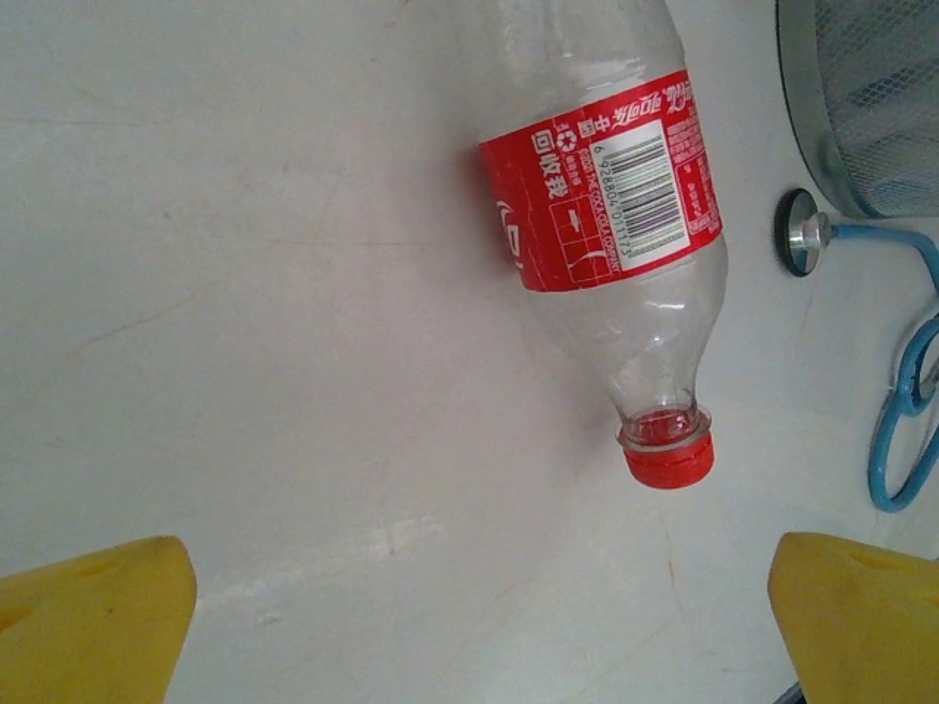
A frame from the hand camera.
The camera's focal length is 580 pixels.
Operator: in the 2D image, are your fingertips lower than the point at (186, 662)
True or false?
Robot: False.
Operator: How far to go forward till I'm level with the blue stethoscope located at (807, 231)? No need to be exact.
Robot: Still 23 cm.
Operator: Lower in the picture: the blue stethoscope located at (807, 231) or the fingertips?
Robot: In the picture, the fingertips appear lower than the blue stethoscope located at (807, 231).
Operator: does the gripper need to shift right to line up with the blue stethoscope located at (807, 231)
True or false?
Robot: True
